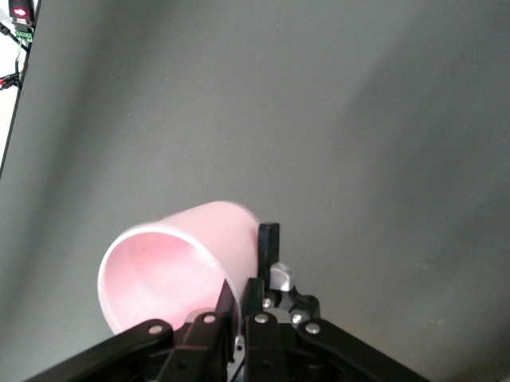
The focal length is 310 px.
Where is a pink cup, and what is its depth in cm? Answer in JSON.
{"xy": [165, 270], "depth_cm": 20.2}
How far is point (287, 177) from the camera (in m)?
0.58
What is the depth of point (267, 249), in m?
0.18
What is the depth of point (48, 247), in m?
0.71
